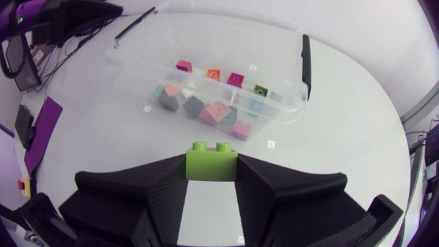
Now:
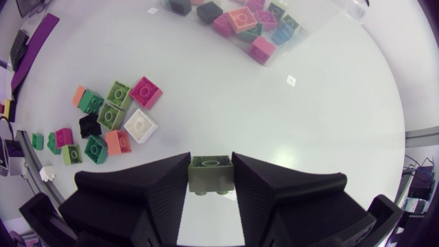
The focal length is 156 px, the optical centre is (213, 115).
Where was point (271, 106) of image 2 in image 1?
hidden
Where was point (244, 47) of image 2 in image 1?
[227, 130]
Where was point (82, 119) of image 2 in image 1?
hidden
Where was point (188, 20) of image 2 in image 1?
[178, 115]
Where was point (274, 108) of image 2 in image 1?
hidden
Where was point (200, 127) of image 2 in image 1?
[208, 200]
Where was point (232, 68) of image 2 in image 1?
hidden
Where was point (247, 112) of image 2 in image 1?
hidden
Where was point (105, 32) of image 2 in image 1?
[112, 130]
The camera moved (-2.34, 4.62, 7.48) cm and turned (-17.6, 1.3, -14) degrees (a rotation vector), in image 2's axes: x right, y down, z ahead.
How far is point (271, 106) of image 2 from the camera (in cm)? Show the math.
In image 1: hidden, so can't triangulate
Depth by eye ≈ 21.6 cm
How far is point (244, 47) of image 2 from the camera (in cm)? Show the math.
In image 1: (227, 130)
Lens distortion: too large to triangulate
Depth by eye ≈ 21.5 cm
